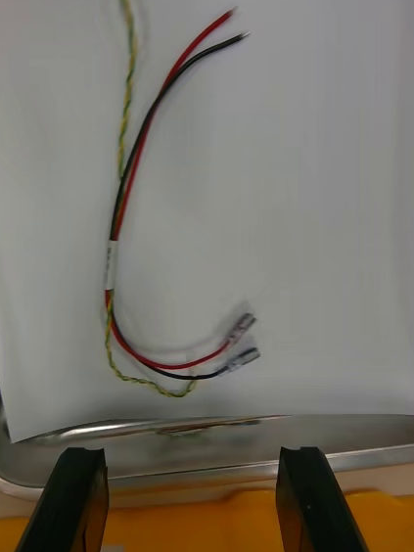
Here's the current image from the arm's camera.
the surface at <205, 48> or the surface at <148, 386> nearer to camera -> The surface at <205, 48>
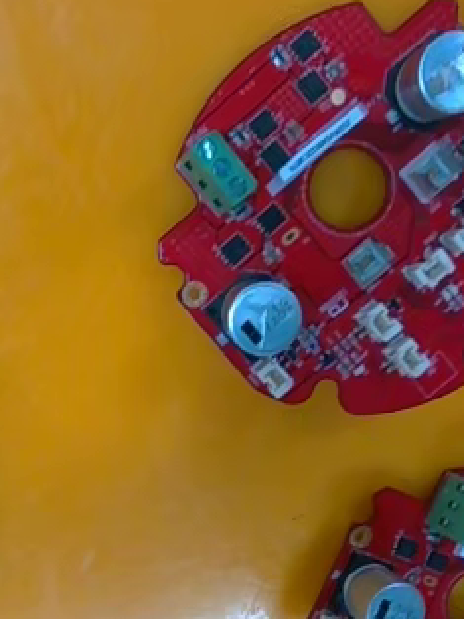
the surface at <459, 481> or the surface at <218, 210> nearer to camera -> The surface at <218, 210>
